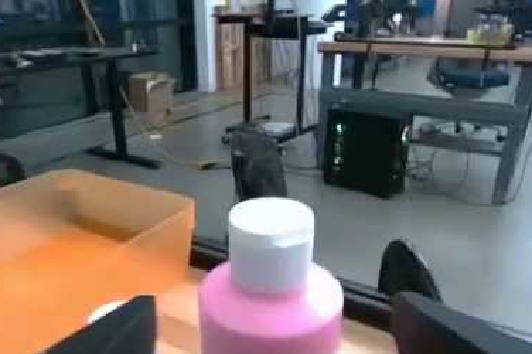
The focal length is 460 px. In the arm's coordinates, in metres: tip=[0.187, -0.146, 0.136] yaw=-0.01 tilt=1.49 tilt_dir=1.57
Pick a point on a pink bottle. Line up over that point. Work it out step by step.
Pink bottle: pixel (269, 296)
Going straight down, the gripper lands: below the picture
Error right in the picture ~ -0.001 m
Error up in the picture ~ 0.028 m
Picture right, in the arm's axes = (cos(yaw), sin(yaw)) = (cos(-0.01), sin(-0.01)) = (1.000, -0.010)
Picture up, in the arm's axes = (-sin(yaw), cos(yaw)) = (0.010, 1.000)
Move = error right * picture right + error up * picture up = -0.001 * (1.000, -0.010) + 0.028 * (0.010, 1.000) = (-0.001, 0.028) m
Target = tip + move = (0.187, -0.146) + (-0.001, 0.028) = (0.186, -0.118) m
Length of the move = sqrt((-0.001)**2 + 0.028**2) = 0.028 m
Lined up before moving (within 0.02 m)? 0.028 >= 0.02, so no
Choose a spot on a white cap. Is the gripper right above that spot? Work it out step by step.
White cap: pixel (269, 221)
Going straight down, the gripper lands: below the picture
Error right in the picture ~ 0.000 m
Error up in the picture ~ 0.038 m
Picture right, in the arm's axes = (cos(yaw), sin(yaw)) = (cos(-0.01), sin(-0.01)) = (1.000, -0.010)
Picture up, in the arm's axes = (-sin(yaw), cos(yaw)) = (0.010, 1.000)
Move = error right * picture right + error up * picture up = 0.000 * (1.000, -0.010) + 0.038 * (0.010, 1.000) = (0.000, 0.038) m
Target = tip + move = (0.187, -0.146) + (0.000, 0.038) = (0.187, -0.108) m
Length of the move = sqrt(0.000**2 + 0.038**2) = 0.038 m
Lined up (within 0.02 m)? 0.038 >= 0.02, so no
